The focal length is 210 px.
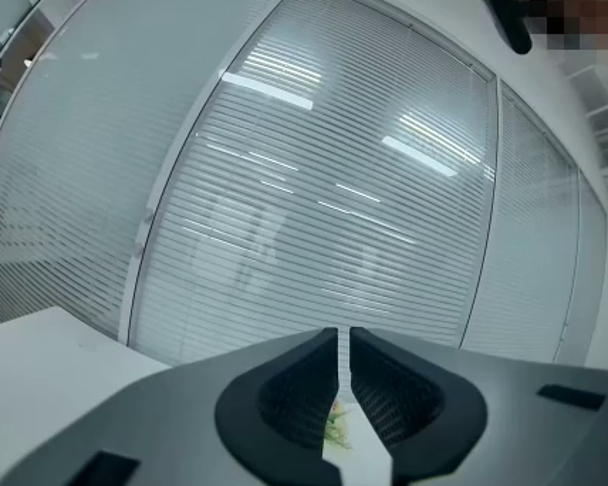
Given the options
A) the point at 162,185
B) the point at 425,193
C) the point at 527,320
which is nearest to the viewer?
the point at 162,185

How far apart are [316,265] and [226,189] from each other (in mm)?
318

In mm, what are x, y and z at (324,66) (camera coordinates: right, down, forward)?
(46, -591, 586)

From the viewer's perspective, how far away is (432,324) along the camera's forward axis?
25.42 inches

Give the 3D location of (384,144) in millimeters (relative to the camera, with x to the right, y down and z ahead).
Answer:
(251, -320, 613)

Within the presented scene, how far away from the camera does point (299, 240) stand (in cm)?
59.1

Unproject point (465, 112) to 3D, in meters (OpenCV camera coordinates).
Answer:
(0.664, -0.556, 0.651)

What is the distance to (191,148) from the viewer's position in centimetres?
55.0

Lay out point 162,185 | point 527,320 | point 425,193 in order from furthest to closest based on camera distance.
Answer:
point 527,320, point 425,193, point 162,185

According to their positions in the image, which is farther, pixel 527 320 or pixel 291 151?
pixel 527 320

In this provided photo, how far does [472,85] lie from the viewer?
657 mm

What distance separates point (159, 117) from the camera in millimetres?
529

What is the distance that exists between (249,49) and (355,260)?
77.0 cm

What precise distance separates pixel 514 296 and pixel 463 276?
38.4 centimetres

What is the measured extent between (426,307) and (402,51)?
1.010 meters

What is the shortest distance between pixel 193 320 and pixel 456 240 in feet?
2.895

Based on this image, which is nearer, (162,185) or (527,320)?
(162,185)

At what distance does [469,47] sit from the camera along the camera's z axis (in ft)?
2.029

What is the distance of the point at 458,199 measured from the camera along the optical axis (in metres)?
0.648

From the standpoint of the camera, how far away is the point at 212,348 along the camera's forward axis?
572 millimetres

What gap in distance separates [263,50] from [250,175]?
1.457 feet

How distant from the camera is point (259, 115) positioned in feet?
1.868
